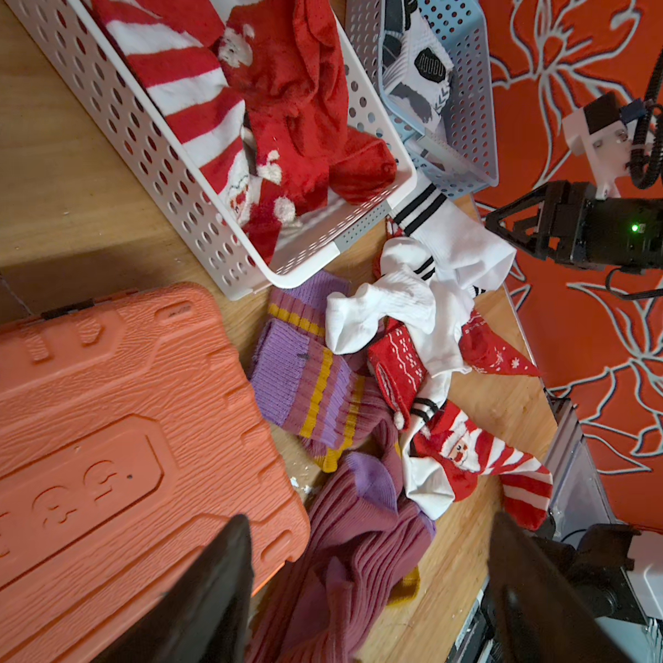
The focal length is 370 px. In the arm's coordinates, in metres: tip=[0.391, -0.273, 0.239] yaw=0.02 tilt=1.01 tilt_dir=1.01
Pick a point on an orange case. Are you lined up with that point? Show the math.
Orange case: at (47, 457)
Where the gripper would land, going straight down: (184, 487)
Offset right in the image: about -0.063 m
Offset up in the image: about 0.015 m
Image right, in the arm's axes = (cos(yaw), sin(yaw)) = (cos(0.02), sin(0.02)) = (1.000, 0.020)
Image up, in the arm's axes = (-sin(yaw), cos(yaw)) = (-0.020, 1.000)
Move = offset right * image right + offset up * image up = -0.063 * (1.000, 0.020) + 0.015 * (-0.020, 1.000) = (-0.063, 0.014) m
Target = tip + move = (0.391, -0.273) + (-0.063, 0.014) = (0.328, -0.259) m
Length of the move = sqrt((-0.063)^2 + 0.014^2) = 0.065 m
Lined up (within 0.02 m)? 0.065 >= 0.02, so no
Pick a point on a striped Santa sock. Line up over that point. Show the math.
Striped Santa sock: at (165, 35)
Where the gripper would land, going straight down: (184, 487)
Offset right in the image: about -0.055 m
Offset up in the image: about 0.244 m
Image right, in the arm's axes = (cos(yaw), sin(yaw)) = (cos(0.02), sin(0.02)) = (1.000, 0.020)
Image up, in the arm's axes = (-sin(yaw), cos(yaw)) = (-0.020, 1.000)
Move = offset right * image right + offset up * image up = -0.055 * (1.000, 0.020) + 0.244 * (-0.020, 1.000) = (-0.060, 0.243) m
Target = tip + move = (0.391, -0.273) + (-0.060, 0.243) = (0.331, -0.030) m
Length of the move = sqrt((-0.060)^2 + 0.243^2) = 0.250 m
Lined up to begin with (within 0.02 m)? 0.250 >= 0.02, so no
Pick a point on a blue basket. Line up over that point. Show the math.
Blue basket: at (459, 164)
Where the gripper would land, going straight down: (184, 487)
Offset right in the image: about 0.249 m
Offset up in the image: about 0.317 m
Image right, in the arm's axes = (cos(yaw), sin(yaw)) = (cos(0.02), sin(0.02)) = (1.000, 0.020)
Image up, in the arm's axes = (-sin(yaw), cos(yaw)) = (-0.020, 1.000)
Move = offset right * image right + offset up * image up = 0.249 * (1.000, 0.020) + 0.317 * (-0.020, 1.000) = (0.243, 0.322) m
Target = tip + move = (0.391, -0.273) + (0.243, 0.322) = (0.634, 0.049) m
Length of the move = sqrt(0.243^2 + 0.322^2) = 0.403 m
Lined up to begin with (within 0.02 m)? 0.403 >= 0.02, so no
